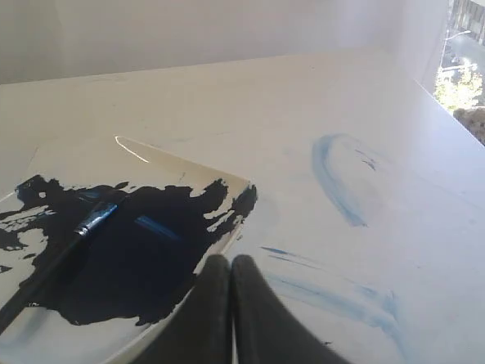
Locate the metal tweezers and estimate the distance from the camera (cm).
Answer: Metal tweezers not found
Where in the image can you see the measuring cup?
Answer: Not visible
